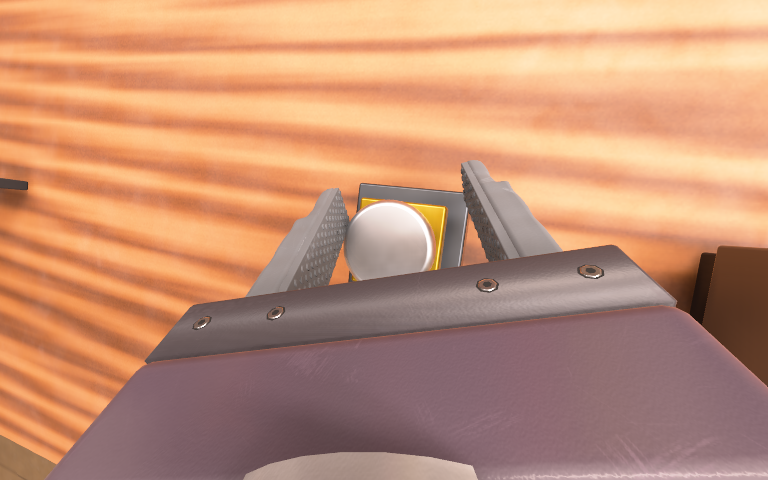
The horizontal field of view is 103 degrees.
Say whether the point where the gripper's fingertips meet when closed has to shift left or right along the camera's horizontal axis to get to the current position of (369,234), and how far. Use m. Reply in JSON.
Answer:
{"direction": "left", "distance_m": 0.019}

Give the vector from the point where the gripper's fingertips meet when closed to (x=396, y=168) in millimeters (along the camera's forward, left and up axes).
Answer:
(81, 0, 34)

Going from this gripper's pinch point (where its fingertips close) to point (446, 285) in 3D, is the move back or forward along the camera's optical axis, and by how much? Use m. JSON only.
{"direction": "back", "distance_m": 0.113}

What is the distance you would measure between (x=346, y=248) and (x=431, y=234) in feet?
0.163

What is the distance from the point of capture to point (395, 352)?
0.186 ft

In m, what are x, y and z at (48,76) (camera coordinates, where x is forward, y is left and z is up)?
(0.391, 0.424, 0.207)

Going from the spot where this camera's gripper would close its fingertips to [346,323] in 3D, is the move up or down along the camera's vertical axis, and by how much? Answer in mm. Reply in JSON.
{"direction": "down", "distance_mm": 45}

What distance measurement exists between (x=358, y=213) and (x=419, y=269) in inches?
1.85

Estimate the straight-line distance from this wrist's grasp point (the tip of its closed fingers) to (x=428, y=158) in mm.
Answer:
87

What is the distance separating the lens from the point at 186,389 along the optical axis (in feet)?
0.199

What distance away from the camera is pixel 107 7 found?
0.357 meters

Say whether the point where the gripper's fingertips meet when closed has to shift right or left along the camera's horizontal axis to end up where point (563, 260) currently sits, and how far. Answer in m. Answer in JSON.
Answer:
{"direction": "right", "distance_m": 0.029}

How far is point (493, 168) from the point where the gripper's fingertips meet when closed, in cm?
9.9

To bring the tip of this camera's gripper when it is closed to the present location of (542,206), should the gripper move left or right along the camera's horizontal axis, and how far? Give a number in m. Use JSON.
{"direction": "right", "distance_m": 0.109}

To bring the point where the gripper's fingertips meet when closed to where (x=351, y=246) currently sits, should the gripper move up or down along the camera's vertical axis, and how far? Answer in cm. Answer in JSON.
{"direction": "down", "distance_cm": 3.1}

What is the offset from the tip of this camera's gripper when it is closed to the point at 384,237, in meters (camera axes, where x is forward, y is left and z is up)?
(-0.011, 0.010, -0.026)

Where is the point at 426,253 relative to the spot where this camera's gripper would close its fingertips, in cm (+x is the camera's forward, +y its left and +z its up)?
(-1.8, -1.2, -3.4)

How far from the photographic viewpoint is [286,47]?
0.956 feet

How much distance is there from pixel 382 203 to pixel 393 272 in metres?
0.039

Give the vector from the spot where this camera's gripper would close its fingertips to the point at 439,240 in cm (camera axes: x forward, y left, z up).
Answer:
(0.4, -2.3, -2.7)
